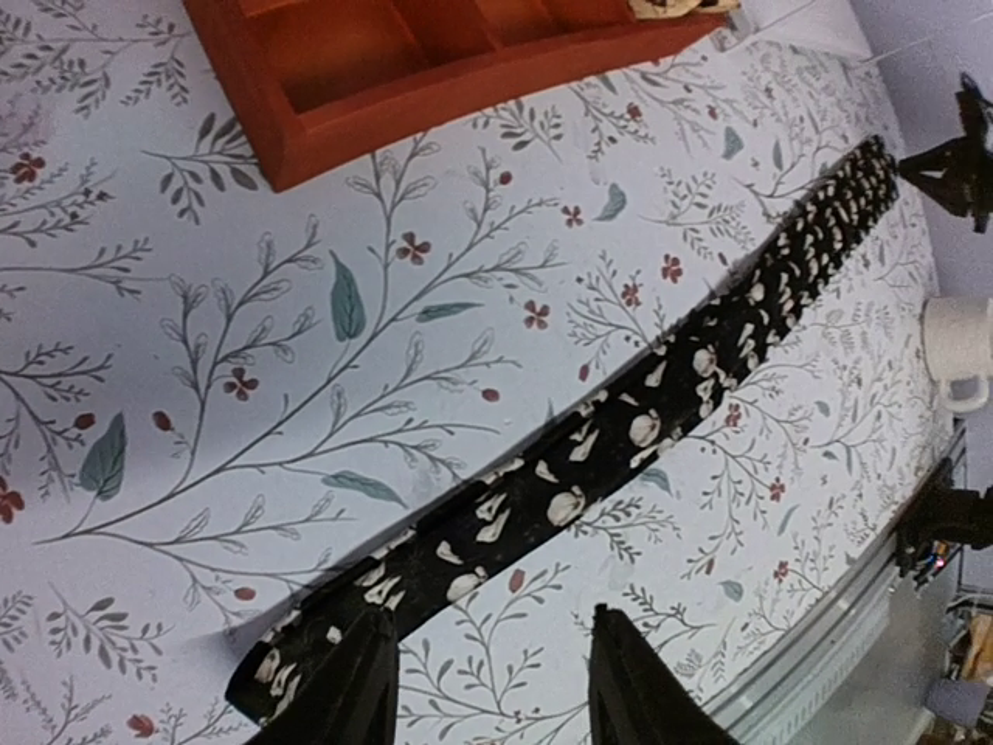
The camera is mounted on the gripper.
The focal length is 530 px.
How far does the black floral cloth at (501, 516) lie from the point of view of this shot, in inches? -> 8.3in
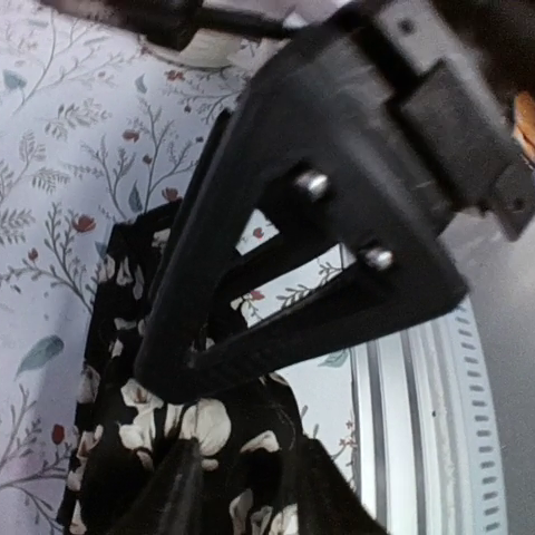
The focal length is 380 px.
How far does the black floral cloth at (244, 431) lie from the point of view of this shot, in inches? -> 4.5in
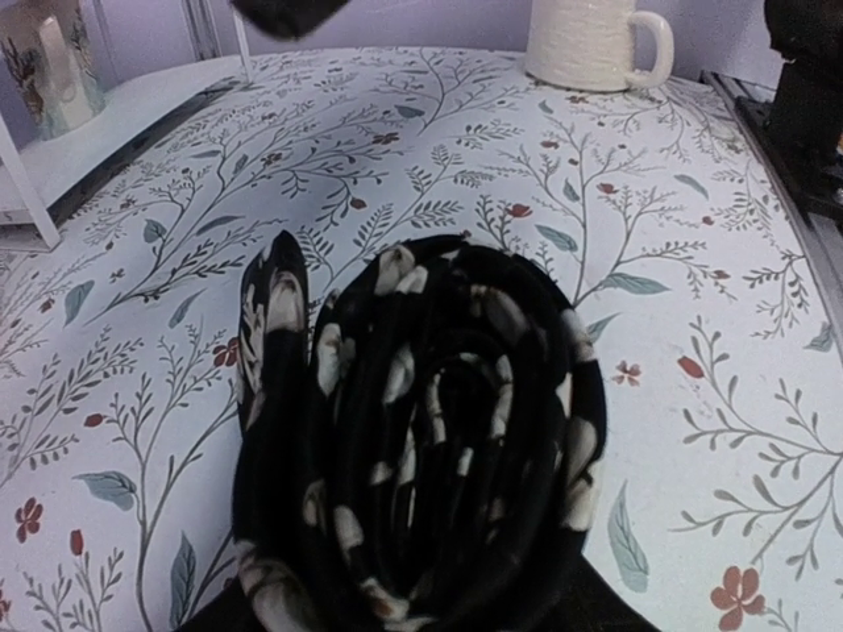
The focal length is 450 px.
How far does the floral cloth at (636, 196) lie from the point of view of this shot, in inches? -> 8.3in
